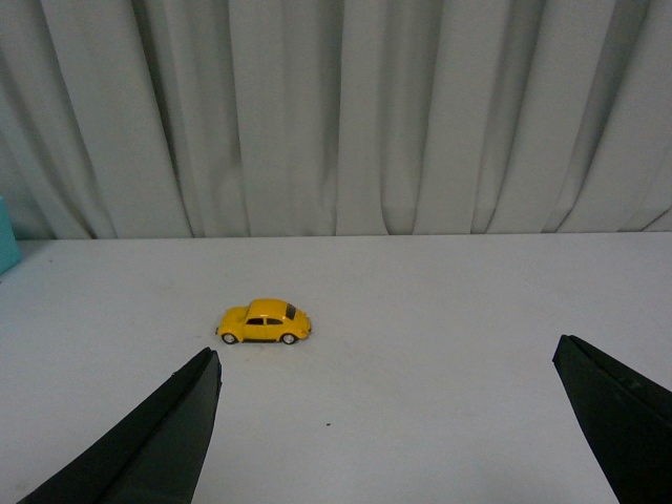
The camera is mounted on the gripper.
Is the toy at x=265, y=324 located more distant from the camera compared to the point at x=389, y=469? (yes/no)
Yes
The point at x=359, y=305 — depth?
0.551 m
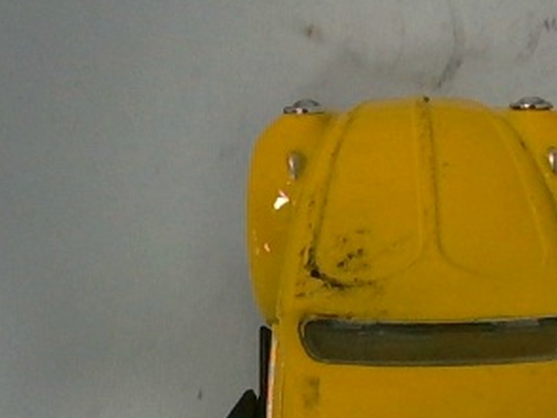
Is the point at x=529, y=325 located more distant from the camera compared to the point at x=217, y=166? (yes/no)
No
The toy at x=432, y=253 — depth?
0.088 m
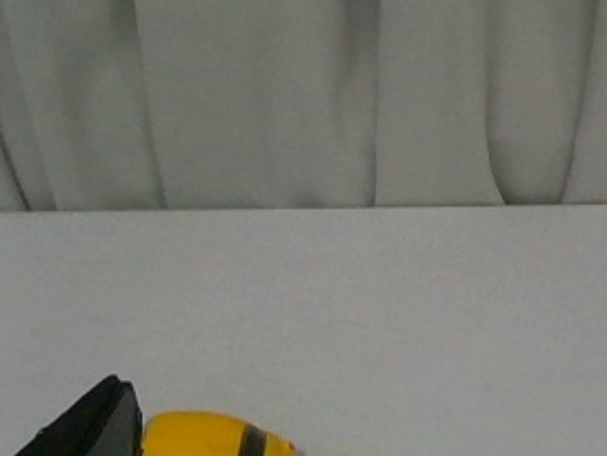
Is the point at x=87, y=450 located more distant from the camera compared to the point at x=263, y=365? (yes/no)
No
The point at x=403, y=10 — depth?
0.493 m
